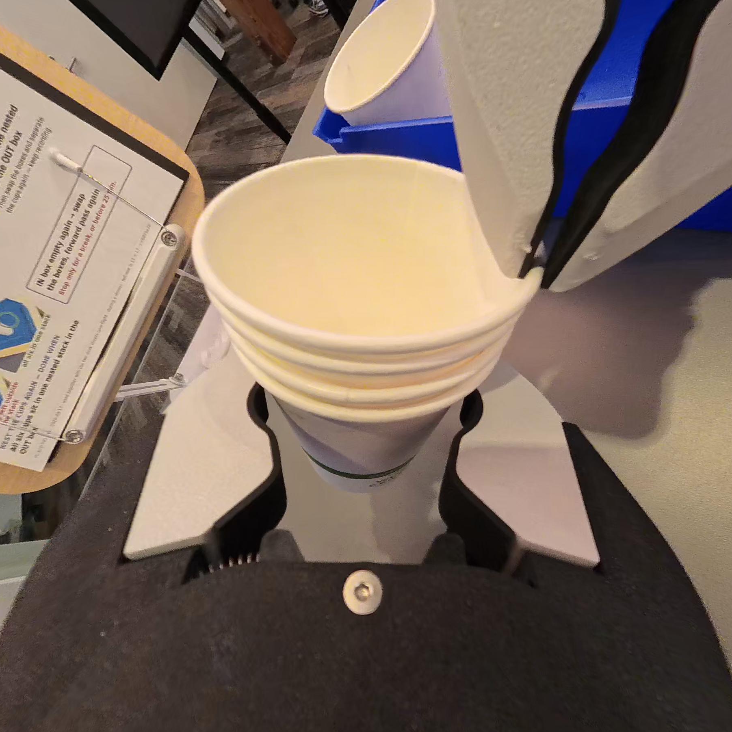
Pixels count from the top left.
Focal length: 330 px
What depth would a depth sensor at the camera report for point (x=352, y=162)?
Options: 11.0 centimeters | 7.1 centimeters
Answer: 11.0 centimeters
What depth would a depth sensor at the camera report for point (x=236, y=71)?
Options: 494.1 centimeters | 830.9 centimeters | 293.8 centimeters
Answer: 293.8 centimeters
What depth would a depth sensor at the camera report for point (x=65, y=12)?
Options: 242.3 centimeters | 128.9 centimeters
Answer: 242.3 centimeters
